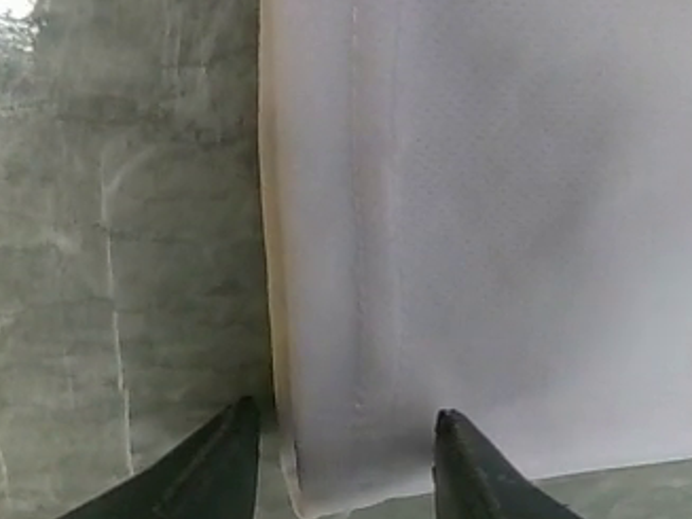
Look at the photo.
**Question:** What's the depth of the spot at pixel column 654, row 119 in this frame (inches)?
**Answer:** The spot at pixel column 654, row 119 sits about 5.1 in away.

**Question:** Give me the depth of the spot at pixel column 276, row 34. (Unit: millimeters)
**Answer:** Maybe 114 mm.

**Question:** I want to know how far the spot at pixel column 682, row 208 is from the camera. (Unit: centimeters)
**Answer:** Somewhere near 13.9 cm.

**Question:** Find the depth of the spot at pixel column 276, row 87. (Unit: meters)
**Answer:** The depth is 0.119 m.

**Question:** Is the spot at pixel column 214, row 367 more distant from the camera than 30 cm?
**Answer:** no

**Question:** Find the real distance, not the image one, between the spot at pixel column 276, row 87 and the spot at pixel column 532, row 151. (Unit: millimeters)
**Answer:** Around 41 mm.

